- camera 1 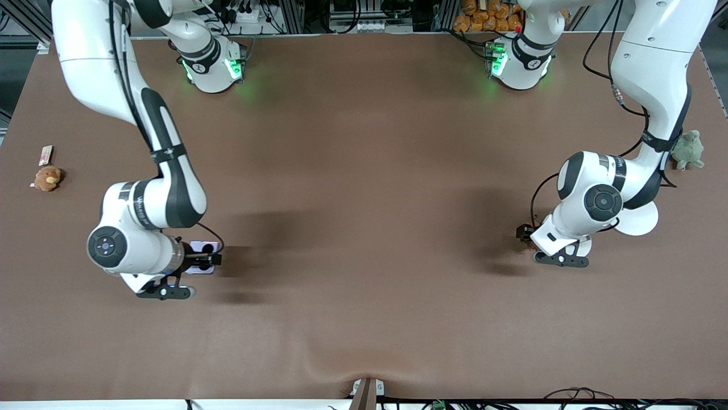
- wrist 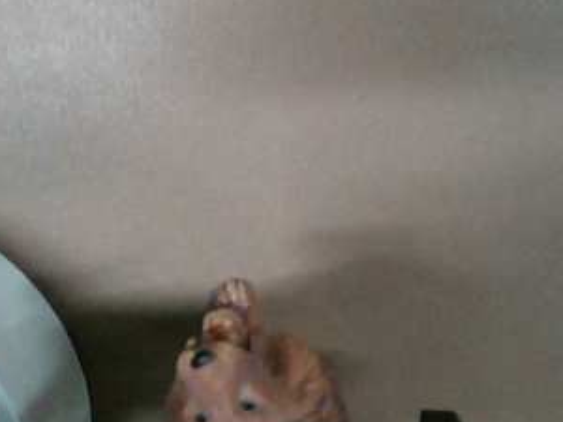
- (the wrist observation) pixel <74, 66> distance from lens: 170 millimeters
